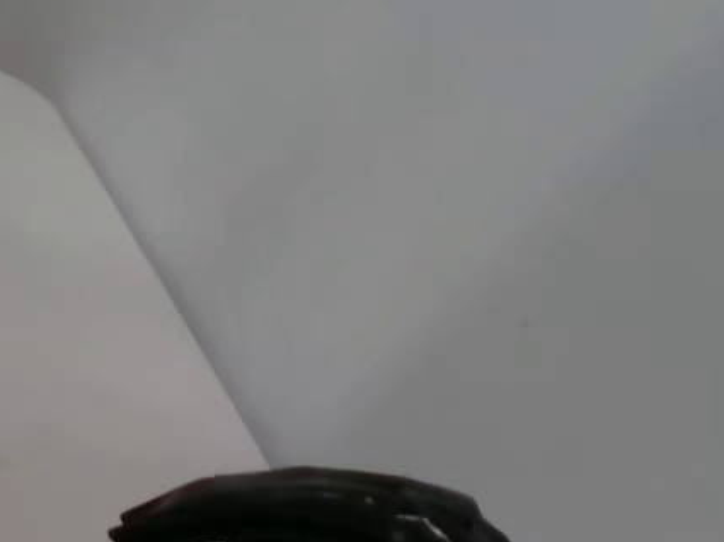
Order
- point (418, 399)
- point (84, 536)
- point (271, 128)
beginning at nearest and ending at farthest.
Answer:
point (84, 536)
point (418, 399)
point (271, 128)

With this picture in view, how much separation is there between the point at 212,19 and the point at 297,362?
249 millimetres

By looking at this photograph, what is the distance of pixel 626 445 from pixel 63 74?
51.9cm

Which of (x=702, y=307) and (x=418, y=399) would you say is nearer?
(x=702, y=307)

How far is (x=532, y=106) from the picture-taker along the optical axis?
0.504 metres

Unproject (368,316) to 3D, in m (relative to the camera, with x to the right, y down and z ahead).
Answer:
(0.004, 0.024, 0.543)

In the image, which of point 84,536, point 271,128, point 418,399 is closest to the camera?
point 84,536

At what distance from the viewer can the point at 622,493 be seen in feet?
1.443

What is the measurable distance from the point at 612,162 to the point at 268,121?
23.1 centimetres

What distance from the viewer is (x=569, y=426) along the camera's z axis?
0.461m

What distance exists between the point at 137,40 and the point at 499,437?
405mm

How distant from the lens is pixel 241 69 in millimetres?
647

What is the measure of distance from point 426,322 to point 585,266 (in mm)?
88

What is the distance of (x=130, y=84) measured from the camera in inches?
28.20

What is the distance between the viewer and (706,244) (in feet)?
1.436

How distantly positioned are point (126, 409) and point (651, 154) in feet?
0.902

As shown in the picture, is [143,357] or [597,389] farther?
[143,357]

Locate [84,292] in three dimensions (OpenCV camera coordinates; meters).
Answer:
(-0.155, 0.012, 0.575)

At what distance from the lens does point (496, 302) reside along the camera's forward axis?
495mm

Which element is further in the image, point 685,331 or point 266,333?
point 266,333

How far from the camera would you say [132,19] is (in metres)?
0.731

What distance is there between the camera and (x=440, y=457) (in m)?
0.499

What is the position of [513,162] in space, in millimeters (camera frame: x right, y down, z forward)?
(74, -53, 505)
